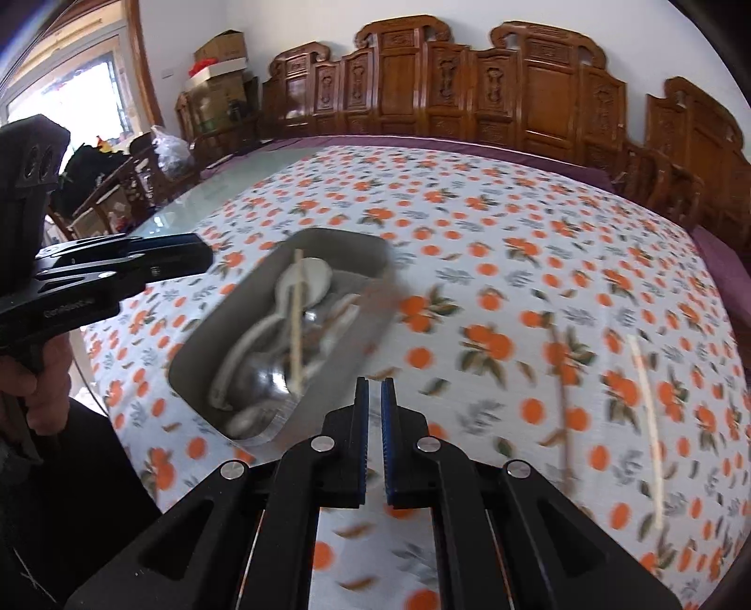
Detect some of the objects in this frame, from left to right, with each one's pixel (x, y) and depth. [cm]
white plastic bag: [175, 159], 134.0 cm
gray metal tray: [192, 370], 20.5 cm
cardboard box: [220, 102], 132.0 cm
wooden chopstick: [295, 357], 22.1 cm

